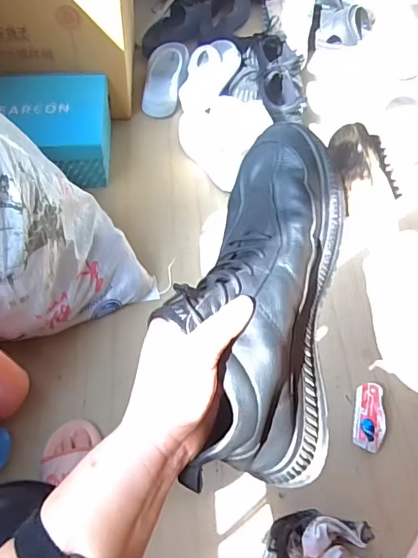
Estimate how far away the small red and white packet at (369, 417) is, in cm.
79.5
